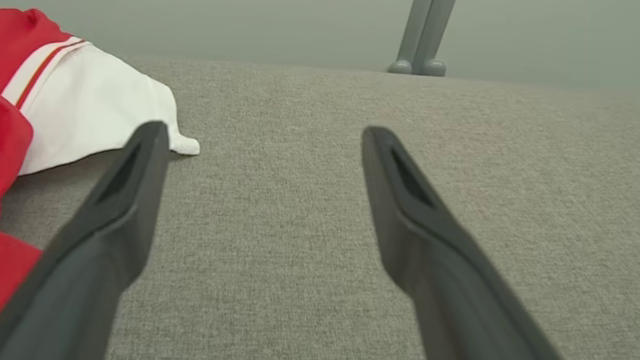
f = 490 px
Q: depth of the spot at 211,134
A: 12.4 in
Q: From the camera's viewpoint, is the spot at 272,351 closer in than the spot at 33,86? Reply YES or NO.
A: YES
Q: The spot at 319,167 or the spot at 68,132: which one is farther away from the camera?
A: The spot at 319,167
